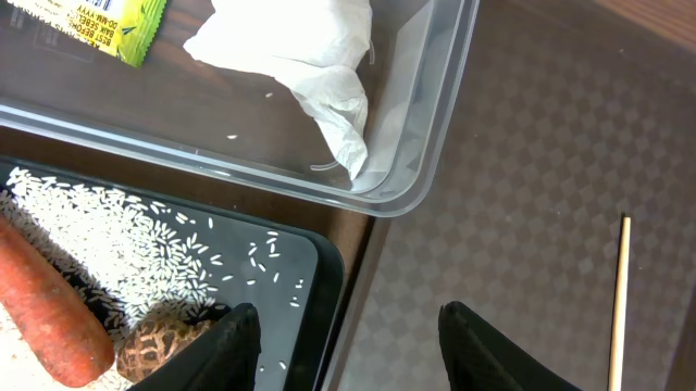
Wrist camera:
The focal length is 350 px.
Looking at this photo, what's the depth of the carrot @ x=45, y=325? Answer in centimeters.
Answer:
17.4 cm
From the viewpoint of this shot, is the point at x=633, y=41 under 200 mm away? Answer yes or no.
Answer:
No
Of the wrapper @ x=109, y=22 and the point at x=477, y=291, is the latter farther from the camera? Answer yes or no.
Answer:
Yes
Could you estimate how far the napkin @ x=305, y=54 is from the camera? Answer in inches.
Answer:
8.1 in
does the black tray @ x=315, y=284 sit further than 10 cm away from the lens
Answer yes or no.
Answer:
Yes
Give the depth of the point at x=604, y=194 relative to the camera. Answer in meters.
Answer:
0.270 m
